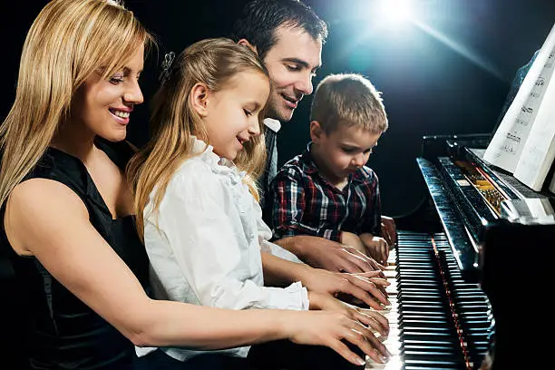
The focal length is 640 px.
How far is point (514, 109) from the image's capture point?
1.96 metres

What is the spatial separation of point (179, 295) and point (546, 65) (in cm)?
121

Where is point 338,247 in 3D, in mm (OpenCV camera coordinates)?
(204, 207, 2141)

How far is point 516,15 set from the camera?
132 inches

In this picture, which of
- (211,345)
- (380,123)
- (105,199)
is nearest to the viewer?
(211,345)

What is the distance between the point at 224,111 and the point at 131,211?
1.26ft

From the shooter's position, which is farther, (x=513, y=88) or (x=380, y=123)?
(x=380, y=123)

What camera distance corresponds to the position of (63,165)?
1.57 metres

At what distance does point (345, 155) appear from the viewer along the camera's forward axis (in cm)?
263

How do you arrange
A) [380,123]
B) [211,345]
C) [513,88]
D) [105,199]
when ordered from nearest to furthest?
[211,345], [105,199], [513,88], [380,123]

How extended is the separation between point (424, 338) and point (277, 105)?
1.53 metres

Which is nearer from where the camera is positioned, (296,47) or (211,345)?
(211,345)

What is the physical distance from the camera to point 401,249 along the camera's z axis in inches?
89.4

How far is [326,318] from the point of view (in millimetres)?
1414

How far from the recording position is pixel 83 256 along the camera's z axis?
143cm

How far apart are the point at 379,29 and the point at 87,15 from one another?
2174 mm

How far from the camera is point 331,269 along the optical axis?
211cm

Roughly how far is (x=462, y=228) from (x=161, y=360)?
844 millimetres

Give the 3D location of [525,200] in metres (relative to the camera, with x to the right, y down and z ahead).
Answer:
(0.54, 0.03, 1.40)

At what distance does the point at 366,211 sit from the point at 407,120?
1.03 m

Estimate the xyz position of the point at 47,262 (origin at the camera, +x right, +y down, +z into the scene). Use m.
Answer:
(-0.53, 0.18, 1.48)

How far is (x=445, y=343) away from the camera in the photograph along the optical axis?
1485 mm

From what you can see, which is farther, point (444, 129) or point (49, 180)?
point (444, 129)
